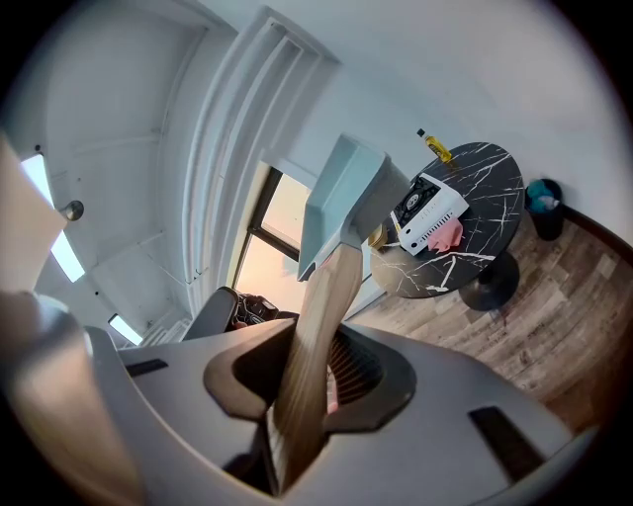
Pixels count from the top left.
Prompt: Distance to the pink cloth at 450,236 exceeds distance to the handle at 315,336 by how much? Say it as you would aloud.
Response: Eleven inches

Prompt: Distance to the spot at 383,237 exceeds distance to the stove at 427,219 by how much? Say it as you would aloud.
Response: Fourteen inches

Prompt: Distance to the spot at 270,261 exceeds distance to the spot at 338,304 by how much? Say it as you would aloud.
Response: Eighty-five inches

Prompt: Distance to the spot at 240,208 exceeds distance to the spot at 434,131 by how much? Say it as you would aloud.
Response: Twenty-eight inches

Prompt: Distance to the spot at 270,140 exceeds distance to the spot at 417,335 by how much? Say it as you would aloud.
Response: Eight inches

